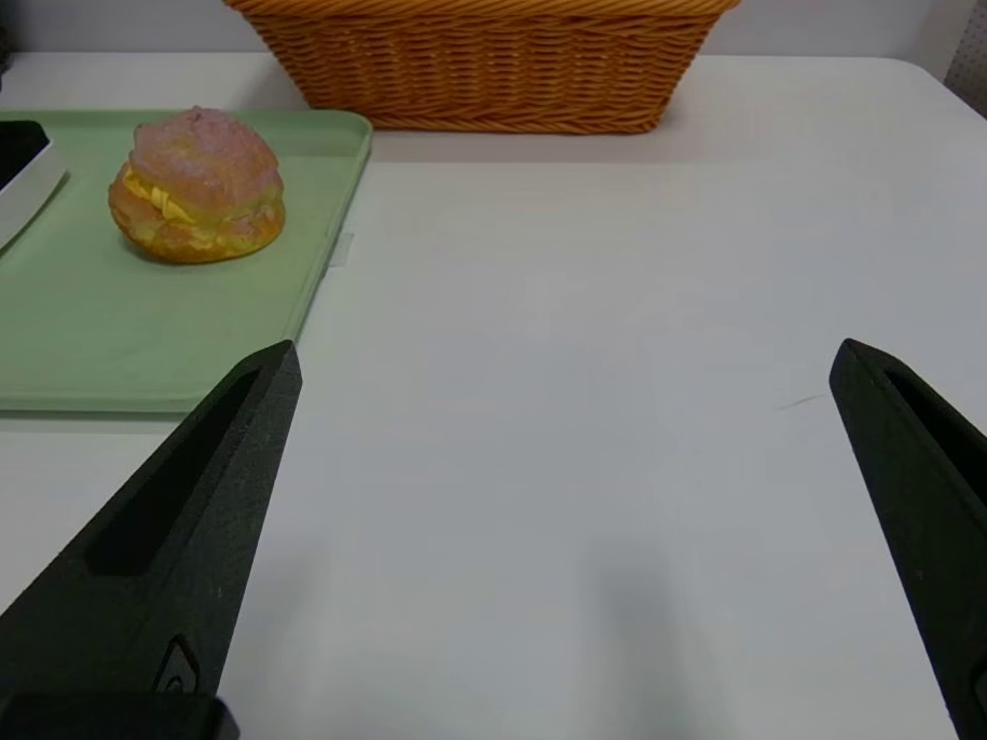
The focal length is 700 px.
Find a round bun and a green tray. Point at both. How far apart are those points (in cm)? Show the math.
Round bun: at (197, 208), depth ≈ 31.6 cm
Green tray: at (78, 327), depth ≈ 30.0 cm
Offset across the image ≈ 7.1 cm
Depth offset = 31.6 − 30.0 = 1.6 cm
Distance = √(offset across the image² + depth offset²) = √(7.1² + 1.6²) = 7.3 cm
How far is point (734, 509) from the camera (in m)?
0.231
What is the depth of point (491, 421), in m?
0.260
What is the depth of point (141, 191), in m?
0.316
